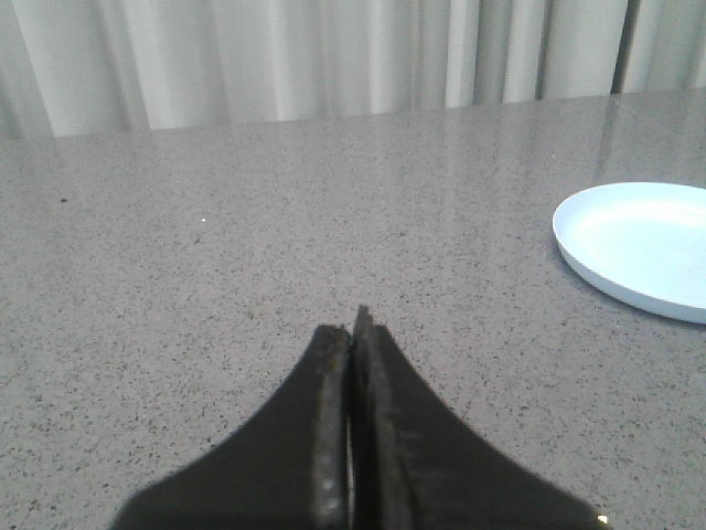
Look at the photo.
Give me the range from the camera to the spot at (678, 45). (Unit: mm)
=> 780
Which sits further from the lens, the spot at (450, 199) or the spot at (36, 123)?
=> spot at (36, 123)
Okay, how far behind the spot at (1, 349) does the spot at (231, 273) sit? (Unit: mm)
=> 66
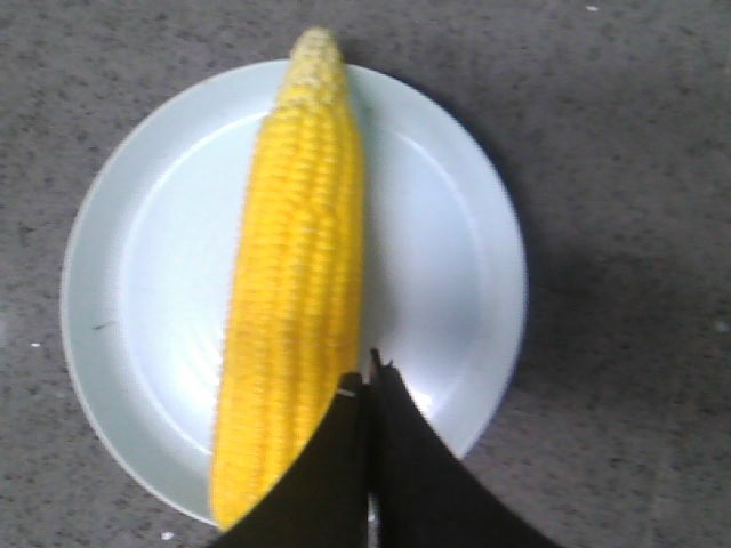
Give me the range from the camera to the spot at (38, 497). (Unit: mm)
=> 250
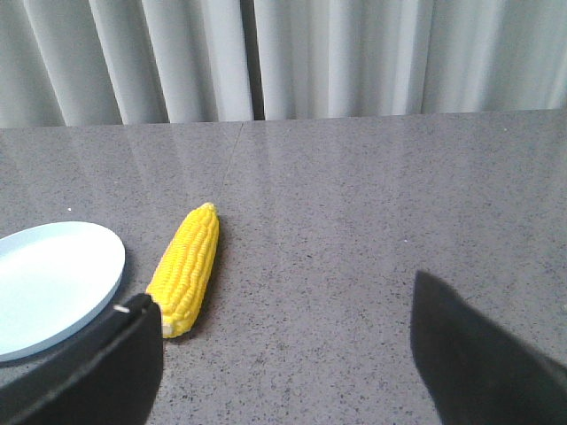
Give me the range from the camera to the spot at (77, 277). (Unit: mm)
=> 455
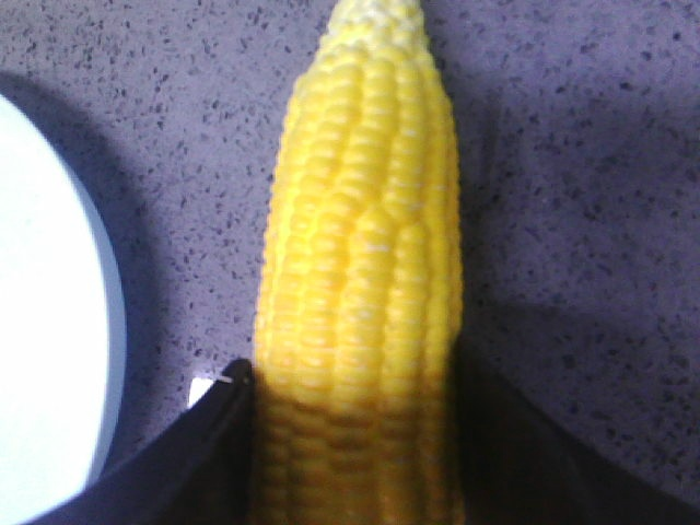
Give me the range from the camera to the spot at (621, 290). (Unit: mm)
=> 132
